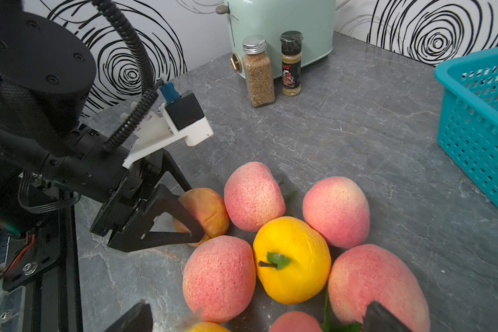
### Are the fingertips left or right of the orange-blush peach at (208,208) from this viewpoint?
right

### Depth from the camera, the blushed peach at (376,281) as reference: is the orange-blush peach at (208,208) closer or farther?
farther

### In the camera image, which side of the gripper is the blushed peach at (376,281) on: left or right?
right

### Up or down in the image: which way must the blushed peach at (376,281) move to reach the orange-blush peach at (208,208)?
up

